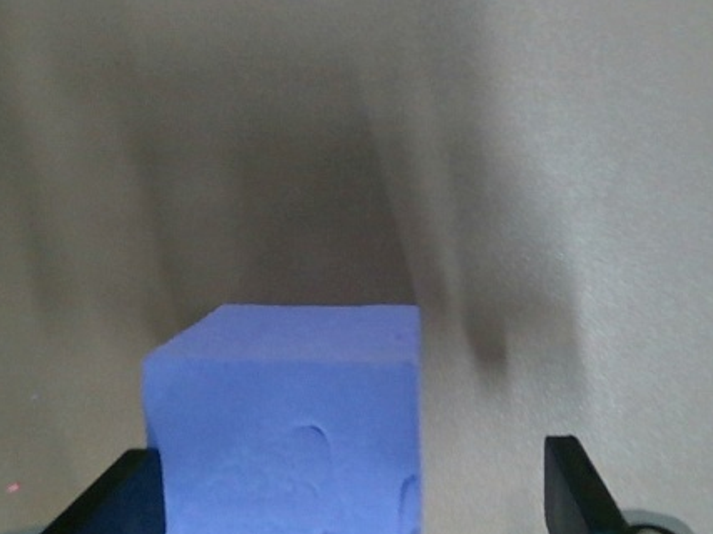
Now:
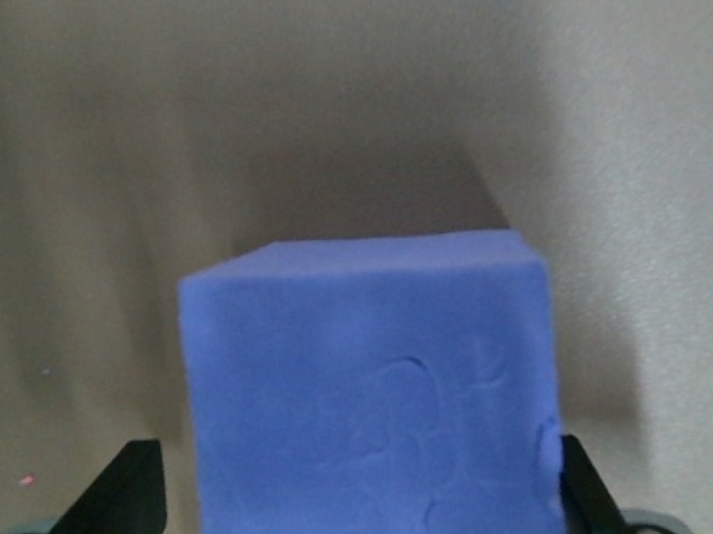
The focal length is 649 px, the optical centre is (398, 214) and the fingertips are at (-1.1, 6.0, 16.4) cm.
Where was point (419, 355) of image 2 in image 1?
[319, 425]
